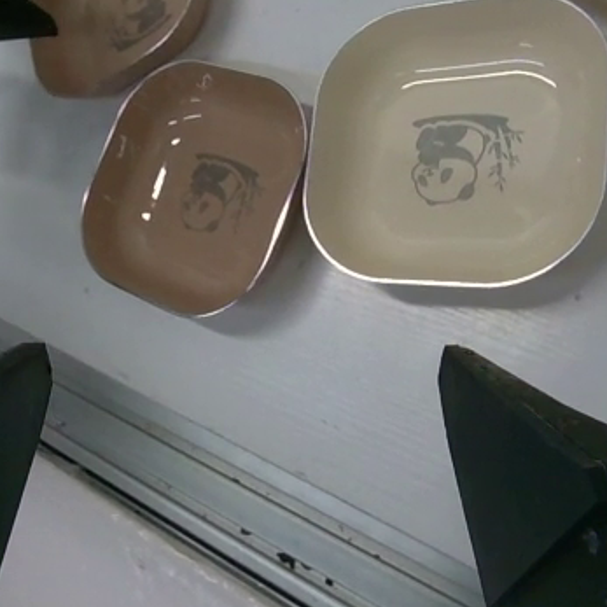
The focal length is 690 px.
gripper lateral delta to the cream rounded-square plate seen at (459,139) = 10.4 centimeters to the right.
measured fingertip distance to the brown plate seen at (188,202) = 29.8 centimeters.
end effector to the cream rounded-square plate seen at (459,139) axial = 20.4 centimeters.
